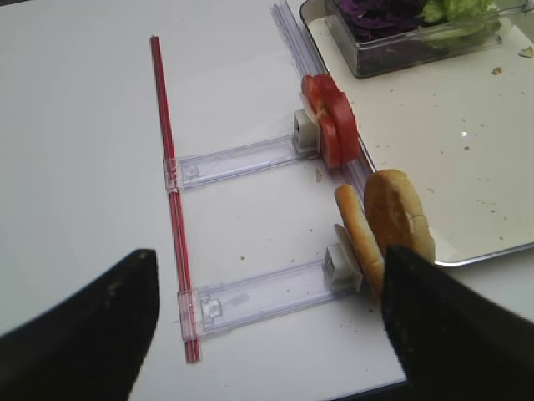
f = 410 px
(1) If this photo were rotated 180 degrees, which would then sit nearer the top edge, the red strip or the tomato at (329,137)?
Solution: the red strip
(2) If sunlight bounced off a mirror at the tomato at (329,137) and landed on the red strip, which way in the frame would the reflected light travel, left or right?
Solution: left
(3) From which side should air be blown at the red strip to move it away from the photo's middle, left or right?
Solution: right
